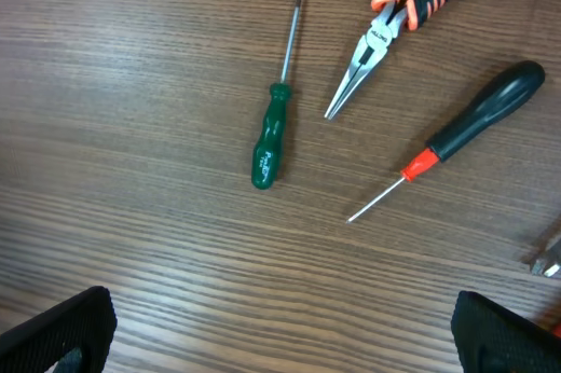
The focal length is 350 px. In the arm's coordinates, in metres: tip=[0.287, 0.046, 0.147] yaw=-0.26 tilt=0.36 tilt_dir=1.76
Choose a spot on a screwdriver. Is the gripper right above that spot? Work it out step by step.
Screwdriver: pixel (515, 85)
Where the gripper would land: (320, 203)
Error right in the image ≈ 0.114 m
Error up in the image ≈ 0.079 m
Image right, in the arm's axes = (cos(yaw), sin(yaw)) = (cos(-0.26), sin(-0.26)) = (0.966, -0.257)
Image up, in the arm's axes = (-sin(yaw), cos(yaw)) = (0.257, 0.966)
Move = error right * image right + error up * image up = 0.114 * (0.966, -0.257) + 0.079 * (0.257, 0.966) = (0.130, 0.047) m
Goal = tip + move = (0.287, 0.046) + (0.130, 0.047) = (0.417, 0.093) m
Length of the move = sqrt(0.130^2 + 0.047^2) = 0.138 m
Lined up (within 0.02 m)? 0.138 >= 0.02, so no
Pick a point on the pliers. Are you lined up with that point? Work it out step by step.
Pliers: pixel (421, 5)
Where the gripper would land: (320, 203)
Error right in the image ≈ 0.060 m
Error up in the image ≈ 0.128 m
Image right, in the arm's axes = (cos(yaw), sin(yaw)) = (cos(-0.26), sin(-0.26)) = (0.966, -0.257)
Image up, in the arm's axes = (-sin(yaw), cos(yaw)) = (0.257, 0.966)
Move = error right * image right + error up * image up = 0.060 * (0.966, -0.257) + 0.128 * (0.257, 0.966) = (0.091, 0.108) m
Goal = tip + move = (0.287, 0.046) + (0.091, 0.108) = (0.378, 0.154) m
Length of the move = sqrt(0.091^2 + 0.108^2) = 0.141 m
Lined up (within 0.02 m)? 0.141 >= 0.02, so no
